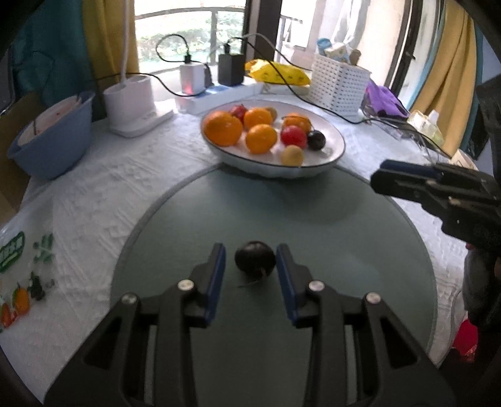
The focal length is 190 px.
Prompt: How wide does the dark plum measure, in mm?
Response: About 24 mm across.

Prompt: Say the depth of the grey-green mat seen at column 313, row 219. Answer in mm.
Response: 168 mm.

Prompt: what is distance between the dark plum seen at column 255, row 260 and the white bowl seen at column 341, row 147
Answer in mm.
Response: The distance is about 166 mm.

